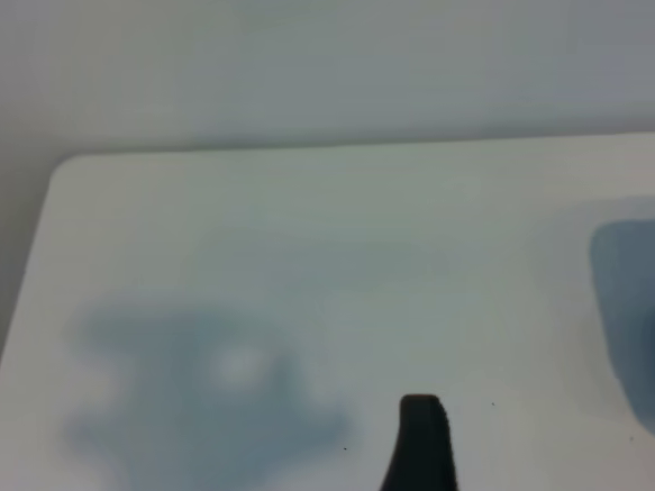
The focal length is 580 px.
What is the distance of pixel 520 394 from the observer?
19.07 inches

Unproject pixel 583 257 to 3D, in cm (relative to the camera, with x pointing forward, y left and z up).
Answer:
(54.6, -24.2, -1.2)

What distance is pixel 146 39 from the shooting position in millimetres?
514

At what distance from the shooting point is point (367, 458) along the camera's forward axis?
468 mm

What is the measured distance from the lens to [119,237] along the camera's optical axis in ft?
1.797

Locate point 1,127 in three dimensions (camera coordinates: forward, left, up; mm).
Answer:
(596, 327, 119)

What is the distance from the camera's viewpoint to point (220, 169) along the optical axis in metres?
0.588

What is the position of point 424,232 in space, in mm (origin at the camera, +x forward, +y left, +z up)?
(563, -94, 13)

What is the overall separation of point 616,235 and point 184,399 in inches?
16.63

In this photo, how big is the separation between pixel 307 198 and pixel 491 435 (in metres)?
0.271

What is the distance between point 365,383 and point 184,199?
0.809 feet

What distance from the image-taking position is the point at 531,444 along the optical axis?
0.462 m

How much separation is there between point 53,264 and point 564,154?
0.504 metres

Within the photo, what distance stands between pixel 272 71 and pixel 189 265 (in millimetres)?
196

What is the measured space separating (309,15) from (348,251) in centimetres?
21.3

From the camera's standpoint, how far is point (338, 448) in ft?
1.548

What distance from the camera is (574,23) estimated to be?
50.4 centimetres

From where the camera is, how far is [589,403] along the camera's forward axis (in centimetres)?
47.8
